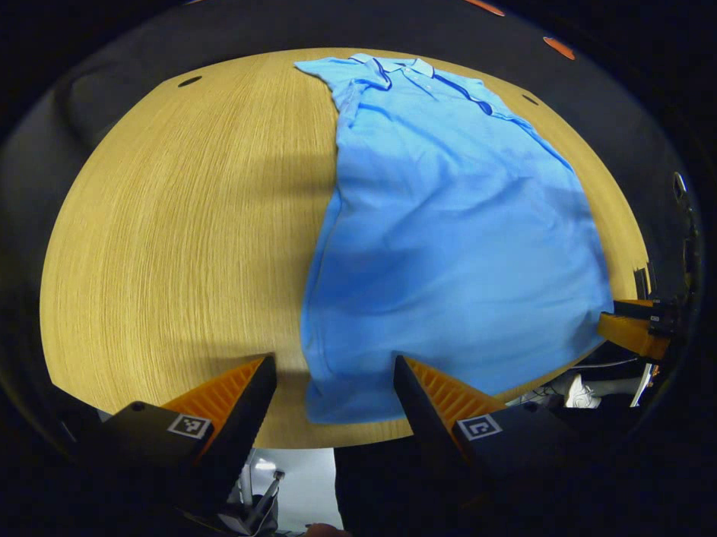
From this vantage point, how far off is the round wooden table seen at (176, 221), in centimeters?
15.7 centimeters.
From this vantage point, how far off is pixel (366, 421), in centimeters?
13.2 centimeters.
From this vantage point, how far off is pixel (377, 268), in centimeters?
15.7 centimeters.
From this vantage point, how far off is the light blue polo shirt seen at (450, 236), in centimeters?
16.9 centimeters.
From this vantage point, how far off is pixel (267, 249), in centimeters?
16.0 centimeters.
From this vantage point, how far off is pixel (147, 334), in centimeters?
12.6 centimeters.
